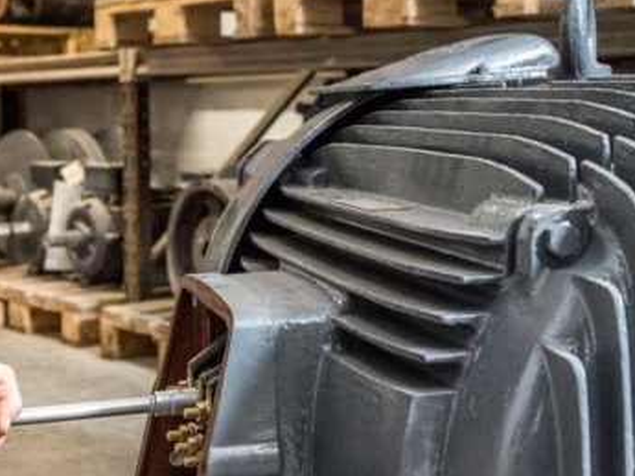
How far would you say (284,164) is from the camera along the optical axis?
1499 mm

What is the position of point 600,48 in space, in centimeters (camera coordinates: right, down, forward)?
(69, -46, 280)

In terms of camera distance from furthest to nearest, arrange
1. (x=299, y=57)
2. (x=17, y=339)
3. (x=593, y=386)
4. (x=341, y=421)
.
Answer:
(x=17, y=339) > (x=299, y=57) > (x=341, y=421) > (x=593, y=386)

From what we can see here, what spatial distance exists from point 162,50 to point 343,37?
0.86m

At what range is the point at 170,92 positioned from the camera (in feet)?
18.4

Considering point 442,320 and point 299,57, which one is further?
point 299,57

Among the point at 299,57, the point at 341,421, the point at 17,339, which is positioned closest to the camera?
the point at 341,421

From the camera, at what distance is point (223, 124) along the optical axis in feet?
17.2

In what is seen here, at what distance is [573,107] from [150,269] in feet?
10.4

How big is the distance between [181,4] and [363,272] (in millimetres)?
2637

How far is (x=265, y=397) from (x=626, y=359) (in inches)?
15.7

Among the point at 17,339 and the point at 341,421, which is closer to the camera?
the point at 341,421

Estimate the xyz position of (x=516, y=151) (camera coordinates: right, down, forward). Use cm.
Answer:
(20, -9, 115)

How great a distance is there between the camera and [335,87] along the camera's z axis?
1.61m

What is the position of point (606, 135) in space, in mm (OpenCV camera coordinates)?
(271, -98, 1092)

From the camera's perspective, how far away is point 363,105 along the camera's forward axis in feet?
5.15

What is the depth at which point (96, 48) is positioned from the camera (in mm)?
5007

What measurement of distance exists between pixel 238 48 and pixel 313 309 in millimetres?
2630

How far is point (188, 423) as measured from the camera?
1297mm

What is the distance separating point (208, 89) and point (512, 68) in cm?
395

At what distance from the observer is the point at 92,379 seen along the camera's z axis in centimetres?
375

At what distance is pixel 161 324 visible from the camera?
3.74 m

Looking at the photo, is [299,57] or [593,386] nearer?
[593,386]
